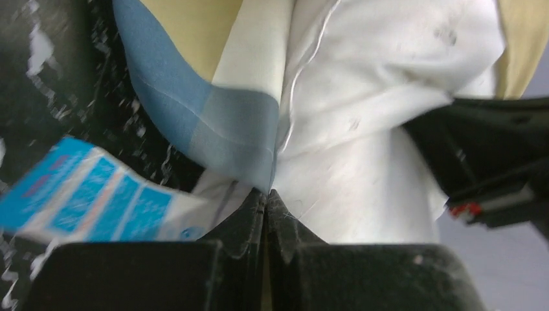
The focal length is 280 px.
### The pillowcase @ (219,122) to the pillow @ (375,97), how far?
About 9.2 cm.

### How far away from the viewer does the pillow @ (375,97) sit?
About 16.4 cm.

### How far apart are the surface at (437,70) and the surface at (59,158) in real space, point to point?
About 26.5 cm.

### Tell me how far into the scene the pillowcase @ (219,122) sits, measured from the camera.
About 15.2 cm.

### Of the surface at (59,158) and the surface at (312,24), which has the smaller depth?
The surface at (312,24).

